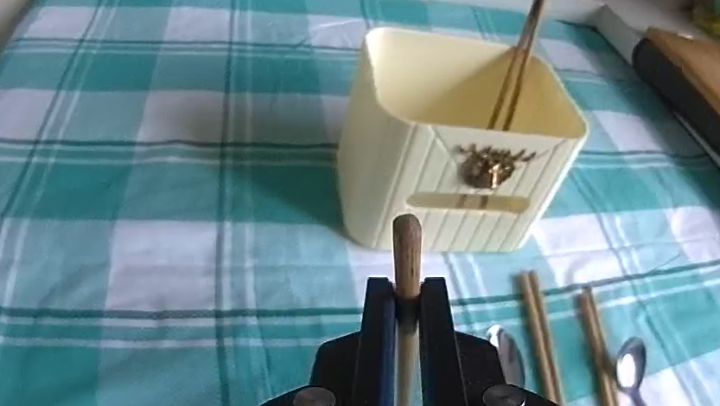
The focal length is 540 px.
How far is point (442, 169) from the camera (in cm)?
35.9
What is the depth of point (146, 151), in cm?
42.3
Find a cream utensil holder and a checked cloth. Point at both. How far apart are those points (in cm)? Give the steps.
Cream utensil holder: pixel (458, 183), depth ≈ 37.2 cm
Checked cloth: pixel (130, 261), depth ≈ 34.1 cm
Gap in the image plane ≈ 24.0 cm
Depth gap = 37.2 - 34.1 = 3.1 cm
Straight-line distance = sqrt(gap in the image plane^2 + depth gap^2) = sqrt(24.0^2 + 3.1^2) = 24.2 cm
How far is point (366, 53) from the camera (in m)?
0.390
